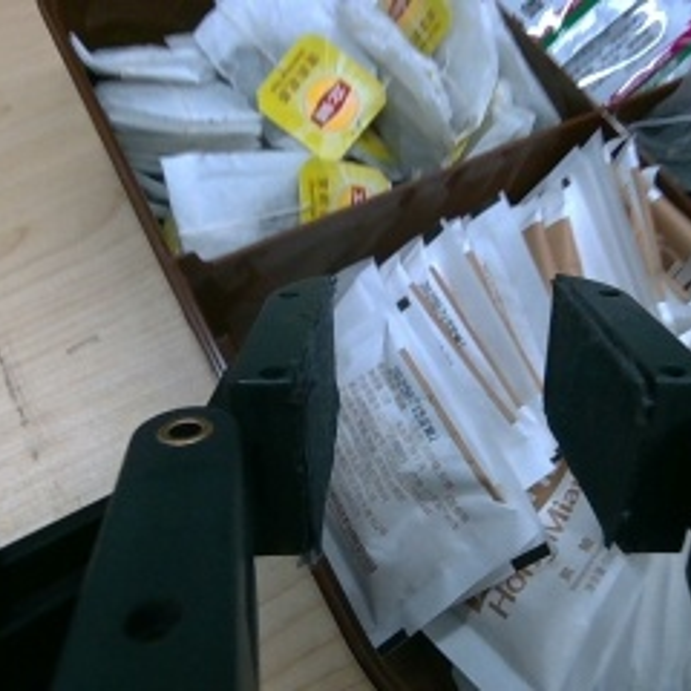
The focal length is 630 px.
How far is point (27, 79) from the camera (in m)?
0.235
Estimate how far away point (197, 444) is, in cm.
7.1
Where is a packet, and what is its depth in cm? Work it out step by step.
Pixel: (231, 191)
Endpoints: (172, 208), (296, 203)
Apparent size = sqrt((296 - 172)^2 + (208 - 203)^2) = 124 px
Physical size ≈ 3.1 cm
Distance = focal length * physical size / apparent size = 630 * 3.1 / 124 = 15.8 cm
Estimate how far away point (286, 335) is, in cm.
8.9
